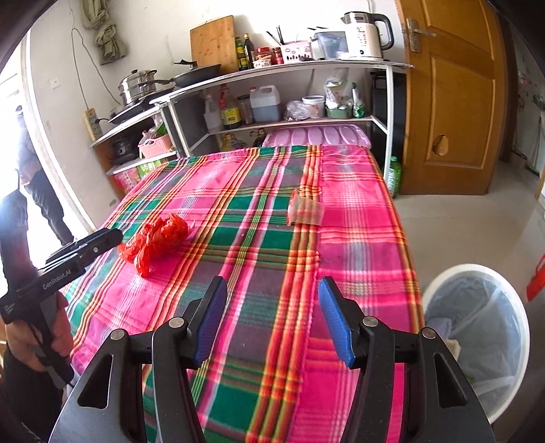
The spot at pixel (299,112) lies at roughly 0.98 m from the camera.
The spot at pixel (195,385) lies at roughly 0.14 m from the camera.
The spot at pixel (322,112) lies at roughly 1.01 m from the camera.
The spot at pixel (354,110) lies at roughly 0.95 m from the camera.
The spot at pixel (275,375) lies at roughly 0.14 m from the camera.
